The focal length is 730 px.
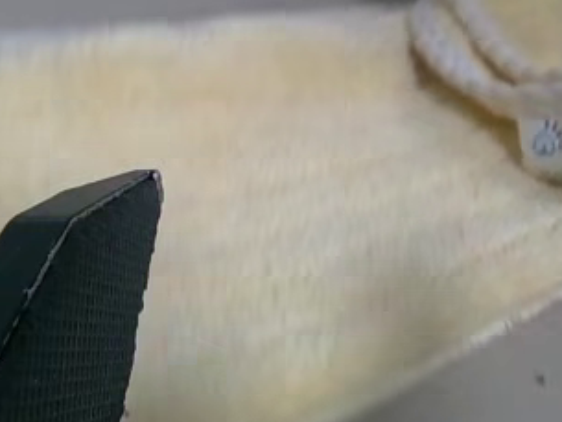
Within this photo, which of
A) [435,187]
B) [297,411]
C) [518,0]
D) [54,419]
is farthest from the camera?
[518,0]

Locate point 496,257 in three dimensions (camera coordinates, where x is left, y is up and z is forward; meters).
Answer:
(-0.049, -0.010, 0.164)

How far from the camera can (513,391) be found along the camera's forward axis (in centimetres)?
14.9

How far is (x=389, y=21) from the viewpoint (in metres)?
0.220

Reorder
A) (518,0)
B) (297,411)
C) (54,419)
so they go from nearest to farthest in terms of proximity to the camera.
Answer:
(54,419), (297,411), (518,0)

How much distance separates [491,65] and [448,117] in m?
0.025

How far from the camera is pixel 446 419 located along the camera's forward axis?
0.141 metres

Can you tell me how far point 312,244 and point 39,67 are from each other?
7.2 cm

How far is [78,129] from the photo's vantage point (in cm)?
15.9

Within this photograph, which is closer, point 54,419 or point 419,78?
point 54,419

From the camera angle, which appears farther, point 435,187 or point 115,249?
point 435,187

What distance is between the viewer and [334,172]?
168mm

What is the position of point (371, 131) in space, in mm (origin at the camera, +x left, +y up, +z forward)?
(-23, 20, 182)

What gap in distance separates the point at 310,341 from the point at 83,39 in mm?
88

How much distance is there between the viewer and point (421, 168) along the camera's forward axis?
0.176 m

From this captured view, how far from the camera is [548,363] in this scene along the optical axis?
15.6cm

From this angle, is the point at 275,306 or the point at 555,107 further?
the point at 555,107

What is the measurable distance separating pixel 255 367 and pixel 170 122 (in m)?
0.064

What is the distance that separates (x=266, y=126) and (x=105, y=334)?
9.7 cm

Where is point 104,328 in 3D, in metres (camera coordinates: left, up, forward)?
(0.020, -0.013, 0.086)

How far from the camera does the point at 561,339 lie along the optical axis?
0.162 metres

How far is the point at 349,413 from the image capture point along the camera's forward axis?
0.135 meters
